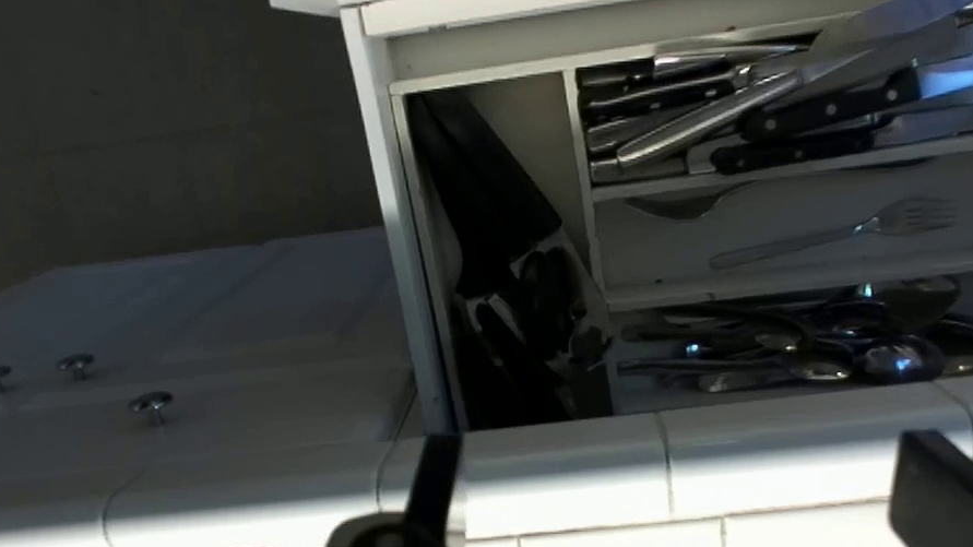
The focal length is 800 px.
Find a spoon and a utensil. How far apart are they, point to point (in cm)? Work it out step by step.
Spoon: at (902, 360), depth ~ 55.3 cm
Utensil: at (912, 216), depth ~ 54.6 cm
Gap across the image ~ 9.8 cm
Depth gap = 55.3 - 54.6 = 0.7 cm
Distance = sqrt(gap across the image**2 + depth gap**2) = sqrt(9.8**2 + 0.7**2) = 9.8 cm
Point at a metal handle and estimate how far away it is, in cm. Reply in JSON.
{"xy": [150, 402], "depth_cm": 59.0}
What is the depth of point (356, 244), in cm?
111.3
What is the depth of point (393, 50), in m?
0.519
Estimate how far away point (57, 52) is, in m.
1.316
